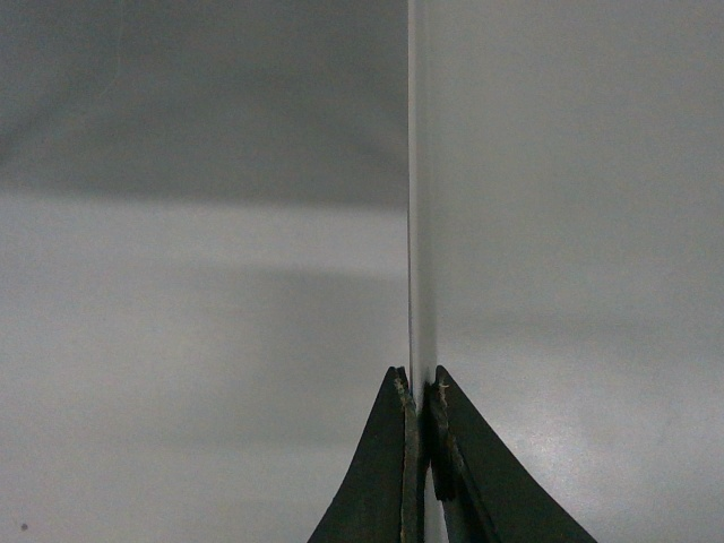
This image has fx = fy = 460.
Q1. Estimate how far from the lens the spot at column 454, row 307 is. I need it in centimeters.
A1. 12.0 centimeters

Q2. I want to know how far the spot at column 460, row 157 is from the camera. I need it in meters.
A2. 0.126 meters

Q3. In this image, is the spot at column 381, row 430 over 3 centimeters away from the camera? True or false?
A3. true

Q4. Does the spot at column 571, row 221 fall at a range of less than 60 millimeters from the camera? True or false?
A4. false

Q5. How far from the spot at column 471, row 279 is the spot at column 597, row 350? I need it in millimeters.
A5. 34 millimeters

